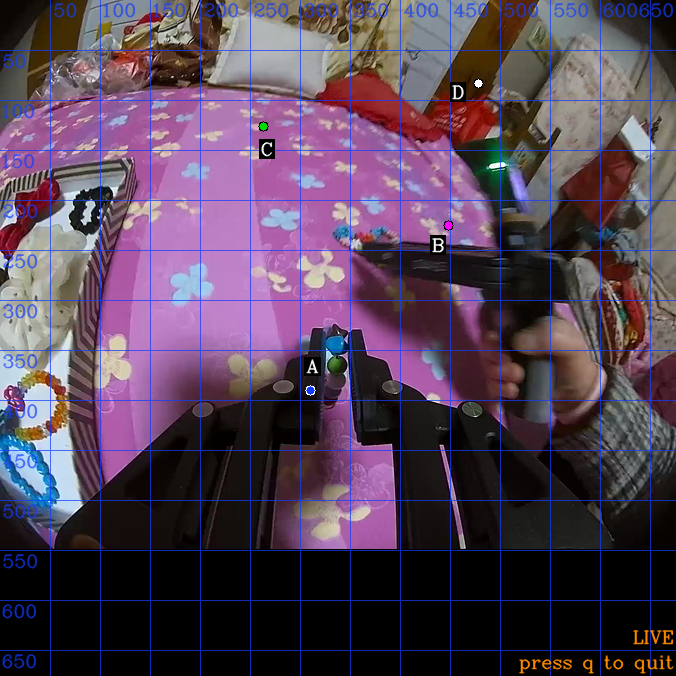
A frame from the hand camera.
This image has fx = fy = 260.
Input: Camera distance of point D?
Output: 1.005 m
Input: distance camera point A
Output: 0.080 m
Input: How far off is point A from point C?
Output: 0.459 m
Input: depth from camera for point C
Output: 0.400 m
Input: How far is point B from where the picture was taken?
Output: 0.407 m
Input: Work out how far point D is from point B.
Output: 1.330 m
